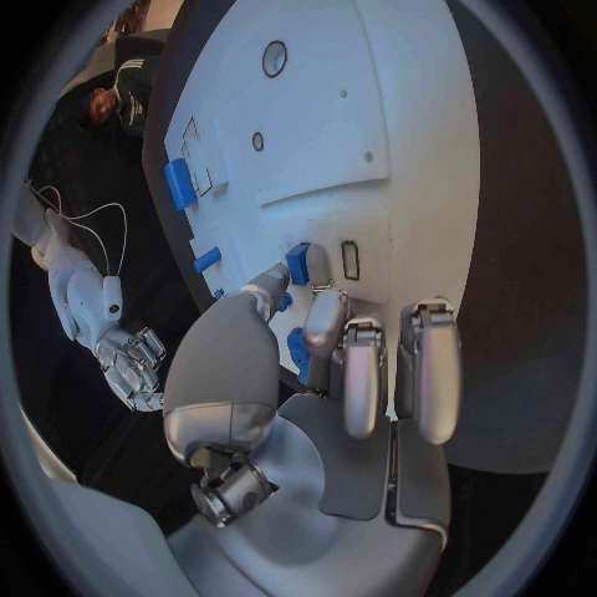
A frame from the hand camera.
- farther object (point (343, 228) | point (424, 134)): point (343, 228)
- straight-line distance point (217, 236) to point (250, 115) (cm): 15
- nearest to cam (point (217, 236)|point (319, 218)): point (319, 218)
